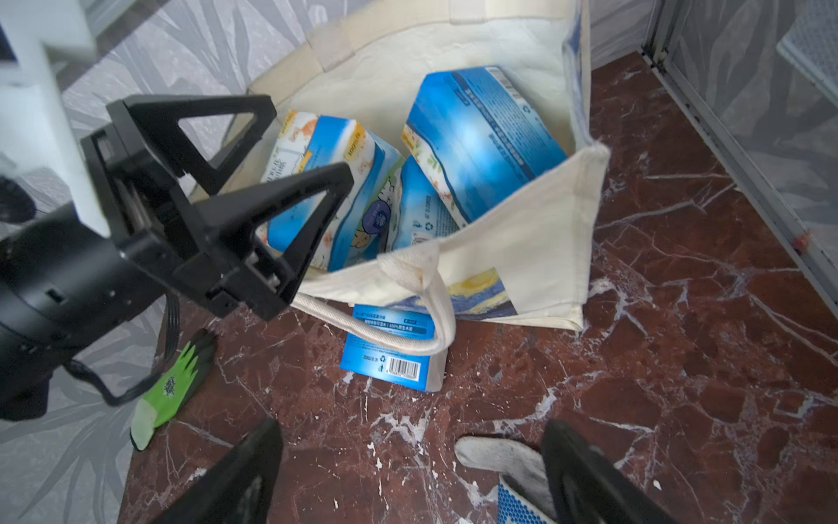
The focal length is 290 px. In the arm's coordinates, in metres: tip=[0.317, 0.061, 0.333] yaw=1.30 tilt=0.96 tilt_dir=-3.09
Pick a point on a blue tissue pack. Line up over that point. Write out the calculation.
Blue tissue pack: pixel (478, 140)
Going straight down, the gripper lands at: (520, 414)
Gap right in the image ≈ 0.021 m (measured in the arm's xy plane; from this camera angle, the point appears left of the landing spot)
Gap up in the image ≈ 0.178 m
Image right, in the arm's axes = (cos(yaw), sin(yaw)) = (cos(1.30), sin(1.30)) = (0.267, 0.964)
Image up, in the arm's axes = (-sin(yaw), cos(yaw)) = (-0.964, 0.267)
Move = gap right · image right + gap up · image up = 0.021 · (0.267, 0.964) + 0.178 · (-0.964, 0.267) = (-0.166, 0.068) m
Target = tip + move = (0.317, 0.061) + (-0.166, 0.068) = (0.151, 0.129) m
Distance to move = √((-0.166)² + 0.068²) = 0.179 m
Lined up before the move (within 0.02 m)? 0.179 ≥ 0.02, so no
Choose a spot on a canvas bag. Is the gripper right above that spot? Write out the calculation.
Canvas bag: pixel (359, 68)
Going straight down, the gripper lands at: (520, 414)
Gap right in the image ≈ -0.099 m
Gap up in the image ≈ 0.332 m
Image right, in the arm's axes = (cos(yaw), sin(yaw)) = (cos(1.30), sin(1.30)) = (0.267, 0.964)
Image up, in the arm's axes = (-sin(yaw), cos(yaw)) = (-0.964, 0.267)
Move = gap right · image right + gap up · image up = -0.099 · (0.267, 0.964) + 0.332 · (-0.964, 0.267) = (-0.346, -0.007) m
Target = tip + move = (0.317, 0.061) + (-0.346, -0.007) = (-0.029, 0.054) m
Distance to move = √((-0.346)² + (-0.007)²) = 0.346 m
Lined up (within 0.02 m)? 0.346 ≥ 0.02, so no
